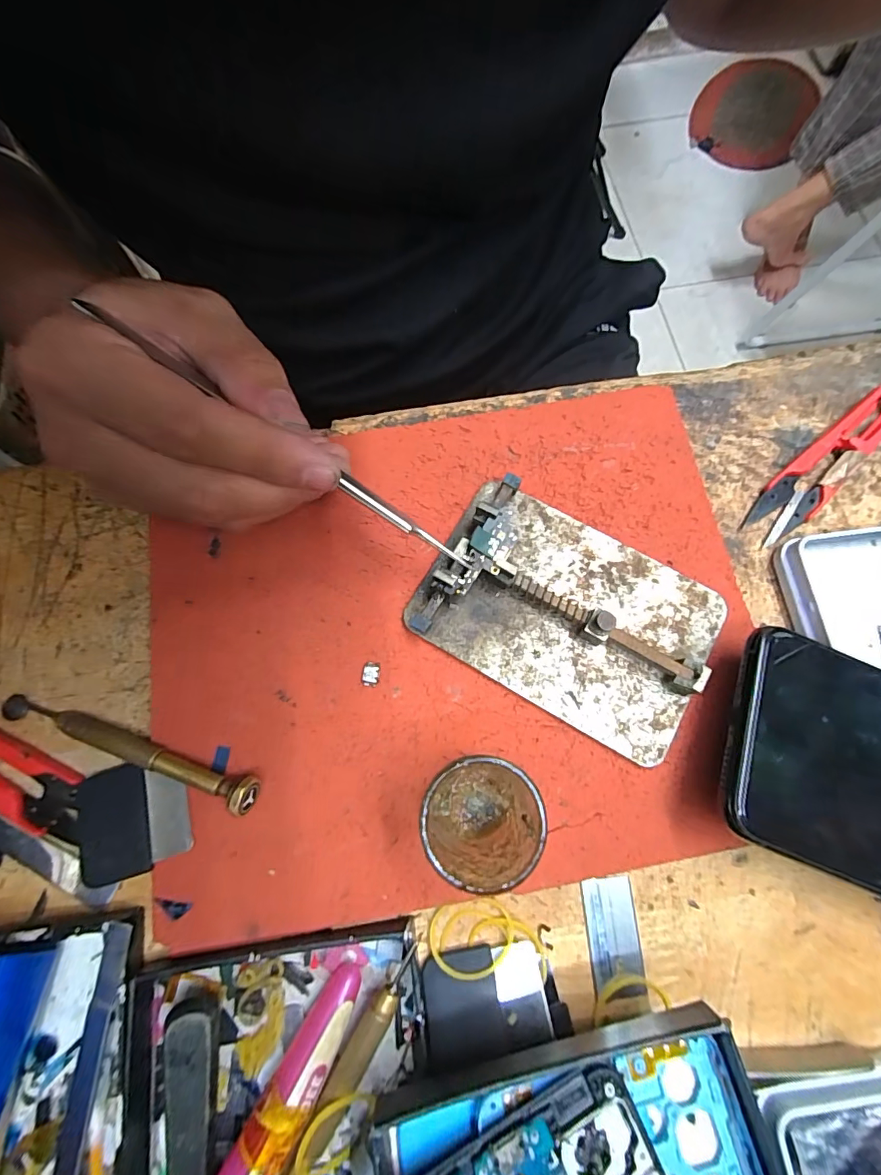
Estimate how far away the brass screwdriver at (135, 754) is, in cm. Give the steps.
Opposite edges: (9, 697), (257, 799)
True size parallel to the image plane ≈ 10.5 cm
Size in pixels = √((257 − 9)² + (799 − 697)²) = 268 px
Focal length ≈ 470 px
Depth = focal length × true size ÷ size in pixels = 470 × 10.5 ÷ 268 = 18.4 cm
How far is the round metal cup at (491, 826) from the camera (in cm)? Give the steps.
Opposite edges: (483, 756), (483, 896)
True size parallel to the image plane ≈ 4.7 cm
Size in pixels = 896 − 756 = 140 px
Depth = focal length × true size ÷ size in pixels = 470 × 4.7 ÷ 140 = 15.8 cm
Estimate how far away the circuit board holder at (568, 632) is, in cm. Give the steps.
Opposite edges: (449, 540), (704, 688)
True size parallel to the image plane ≈ 12.2 cm
Size in pixels = √((704 − 449)² + (688 − 540)²) = 295 px
Depth = focal length × true size ÷ size in pixels = 470 × 12.2 ÷ 295 = 19.4 cm
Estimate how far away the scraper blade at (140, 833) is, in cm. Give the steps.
Opposite edges: (122, 763), (122, 881)
True size parallel to the image plane ≈ 4.6 cm
Size in pixels = 881 − 763 = 118 px
Depth = focal length × true size ÷ size in pixels = 470 × 4.6 ÷ 118 = 18.3 cm
